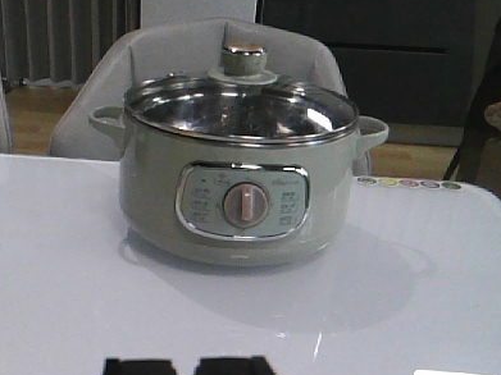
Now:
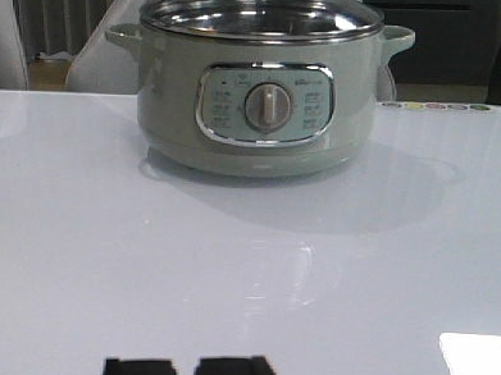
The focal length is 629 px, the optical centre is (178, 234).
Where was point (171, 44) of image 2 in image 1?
[152, 138]
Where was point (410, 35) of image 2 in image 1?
[384, 130]
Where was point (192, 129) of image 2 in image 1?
[172, 221]
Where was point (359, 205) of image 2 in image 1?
[332, 298]
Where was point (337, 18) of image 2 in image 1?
[314, 112]
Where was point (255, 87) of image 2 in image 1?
[234, 186]
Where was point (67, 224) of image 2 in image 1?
[45, 316]
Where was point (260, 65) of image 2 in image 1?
[239, 166]
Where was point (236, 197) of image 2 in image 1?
[213, 286]
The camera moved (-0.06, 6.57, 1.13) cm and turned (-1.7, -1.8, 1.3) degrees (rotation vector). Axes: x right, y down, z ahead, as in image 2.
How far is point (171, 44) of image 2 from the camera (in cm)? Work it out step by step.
In image 1: (152, 138)
Lens distortion: small
With the camera's turn undone = (152, 138) rotated by (1.7, 1.8, -1.3) degrees = (169, 119)
Shift in y = 119 - 44 = 75 px
Pixels from centre = 119 - 234 = -115 px
Depth = (focal length * move down - pixels from centre * move ahead) / shift = (629 * 6.57 - (-115) * 1.13) / 75 = (4132.53 - (-129.95)) / 75 = 4262.48 / 75 = 56.8 cm
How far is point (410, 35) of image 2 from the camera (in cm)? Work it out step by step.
In image 1: (384, 130)
Lens distortion: small
With the camera's turn undone = (384, 130) rotated by (1.7, 1.8, -1.3) degrees = (405, 105)
Shift in y = 105 - 35 = 70 px
Pixels from centre = 105 - 234 = -129 px
Depth = (focal length * move down - pixels from centre * move ahead) / shift = (629 * 6.57 - (-129) * 1.13) / 70 = (4132.53 - (-145.77)) / 70 = 4278.3 / 70 = 61.1 cm
